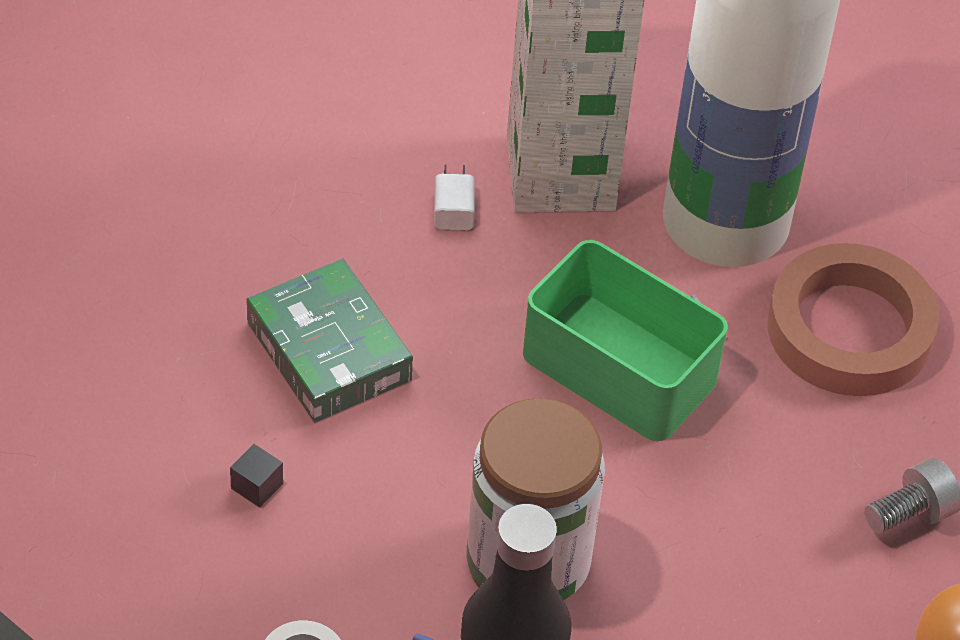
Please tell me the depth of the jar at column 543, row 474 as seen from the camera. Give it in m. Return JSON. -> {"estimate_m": 1.50}
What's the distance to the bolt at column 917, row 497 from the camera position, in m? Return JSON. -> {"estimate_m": 1.62}
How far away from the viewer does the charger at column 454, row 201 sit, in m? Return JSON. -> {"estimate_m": 1.76}
